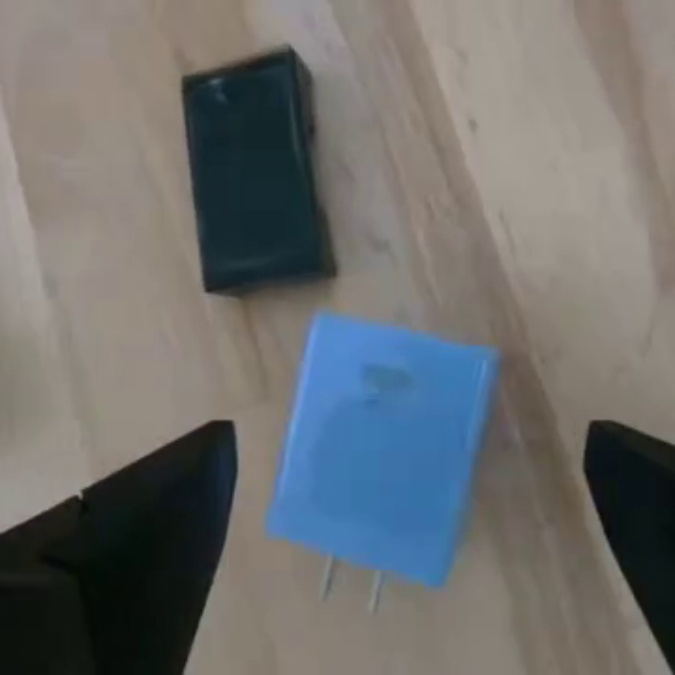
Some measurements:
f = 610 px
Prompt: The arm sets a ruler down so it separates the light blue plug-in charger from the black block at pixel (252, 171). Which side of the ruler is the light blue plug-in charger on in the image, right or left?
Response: Right.

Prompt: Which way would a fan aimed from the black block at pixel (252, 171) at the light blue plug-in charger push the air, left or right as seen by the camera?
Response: Right.

